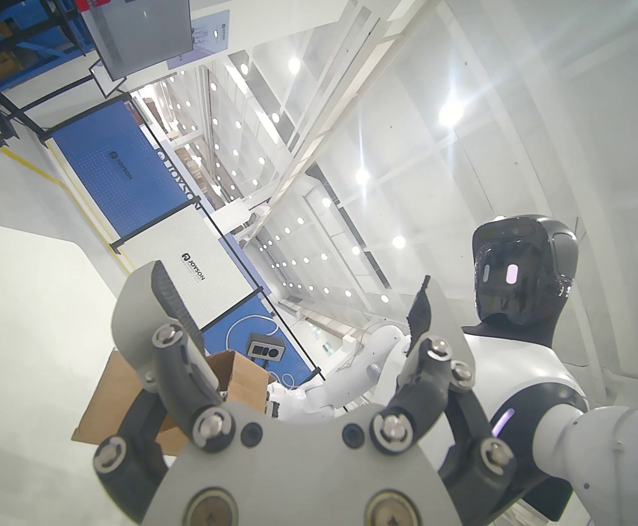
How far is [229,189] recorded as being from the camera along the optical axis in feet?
22.91

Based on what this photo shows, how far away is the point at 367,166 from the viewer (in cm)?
457.6

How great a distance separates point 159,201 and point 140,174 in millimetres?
401

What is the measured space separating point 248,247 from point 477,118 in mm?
6258

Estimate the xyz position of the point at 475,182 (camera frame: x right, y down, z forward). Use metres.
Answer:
(2.515, -1.262, 3.409)

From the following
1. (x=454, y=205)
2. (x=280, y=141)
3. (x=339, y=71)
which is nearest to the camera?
(x=339, y=71)

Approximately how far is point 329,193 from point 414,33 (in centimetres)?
337.5

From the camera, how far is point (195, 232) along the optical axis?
2993 mm

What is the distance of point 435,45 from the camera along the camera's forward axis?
2726mm

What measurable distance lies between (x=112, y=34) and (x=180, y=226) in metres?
1.85

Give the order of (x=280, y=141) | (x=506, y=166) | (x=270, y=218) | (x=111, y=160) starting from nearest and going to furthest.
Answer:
(x=111, y=160) < (x=506, y=166) < (x=280, y=141) < (x=270, y=218)

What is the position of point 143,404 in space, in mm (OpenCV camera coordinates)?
(-50, 42, 71)

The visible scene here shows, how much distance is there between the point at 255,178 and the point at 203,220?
14.346ft

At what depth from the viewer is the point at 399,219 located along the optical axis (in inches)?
187.26

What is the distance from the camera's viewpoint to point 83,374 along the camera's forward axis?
15.33 inches

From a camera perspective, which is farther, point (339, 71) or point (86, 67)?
point (339, 71)

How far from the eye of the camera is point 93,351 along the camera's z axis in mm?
447

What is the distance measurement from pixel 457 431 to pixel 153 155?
3.72 m

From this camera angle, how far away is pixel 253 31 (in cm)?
282.8

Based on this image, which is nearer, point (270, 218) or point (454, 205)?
point (454, 205)

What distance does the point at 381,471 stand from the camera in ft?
0.16

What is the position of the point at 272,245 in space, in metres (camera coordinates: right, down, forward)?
(-1.040, -0.698, 7.734)
